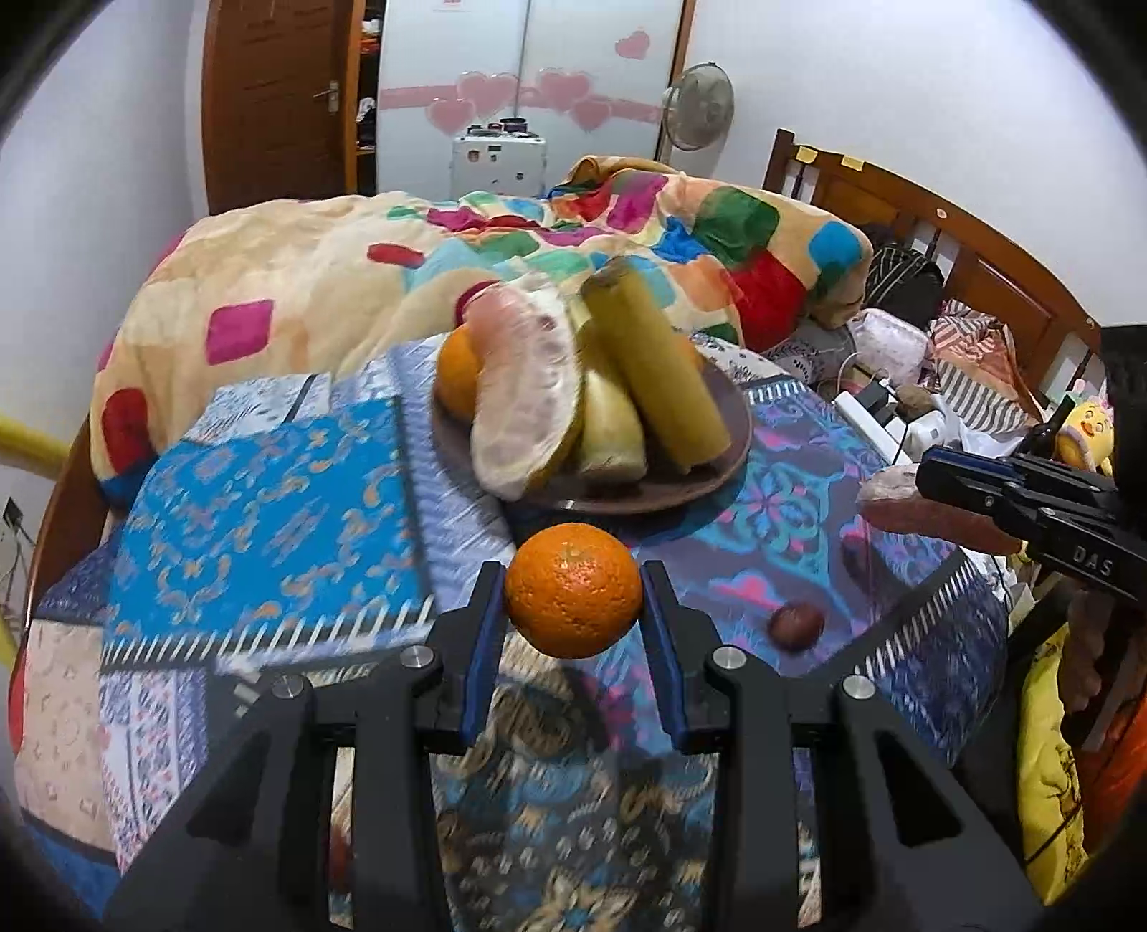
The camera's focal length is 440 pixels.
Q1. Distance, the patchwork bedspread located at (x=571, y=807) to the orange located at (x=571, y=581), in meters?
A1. 0.093m

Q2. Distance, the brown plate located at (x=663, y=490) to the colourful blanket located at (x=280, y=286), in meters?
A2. 0.509m

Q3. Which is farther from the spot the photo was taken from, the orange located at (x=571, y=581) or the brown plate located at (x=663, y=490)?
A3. the brown plate

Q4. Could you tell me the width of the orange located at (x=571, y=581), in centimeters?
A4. 3.4cm

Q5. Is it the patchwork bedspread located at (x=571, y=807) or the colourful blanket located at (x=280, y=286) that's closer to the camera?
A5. the patchwork bedspread

